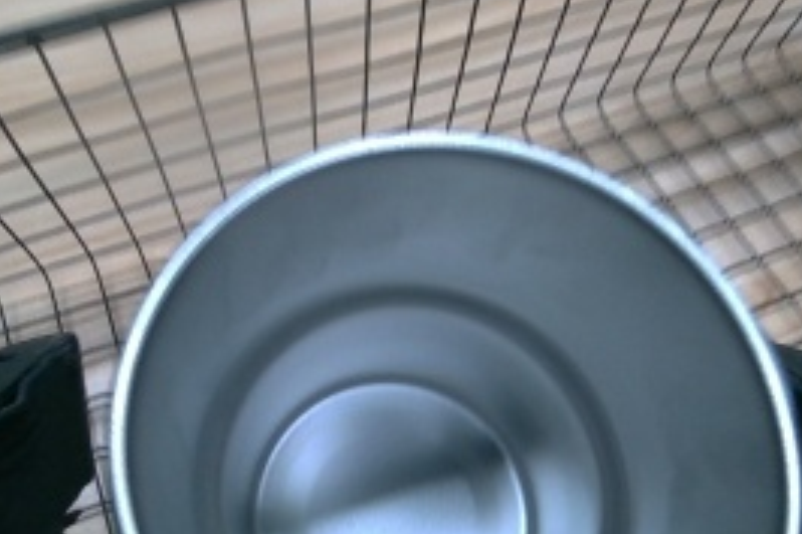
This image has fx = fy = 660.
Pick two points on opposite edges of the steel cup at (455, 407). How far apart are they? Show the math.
Physical span ≈ 7.4 cm
Opposite edges: (116, 405), (788, 410)
Apparent span = √((788 - 116)² + (410 - 405)²) = 672 px
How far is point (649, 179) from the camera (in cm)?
19.1
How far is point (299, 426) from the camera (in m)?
0.158
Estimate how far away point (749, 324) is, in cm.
7.3
